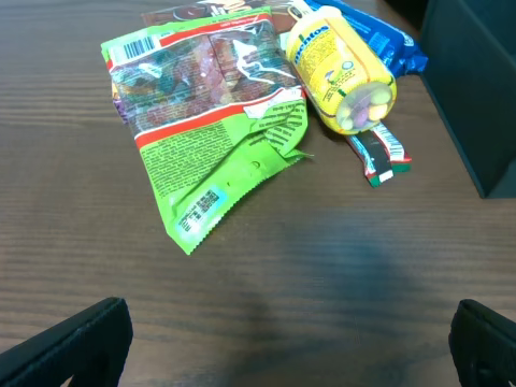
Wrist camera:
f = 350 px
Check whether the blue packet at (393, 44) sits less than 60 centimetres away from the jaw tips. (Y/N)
Y
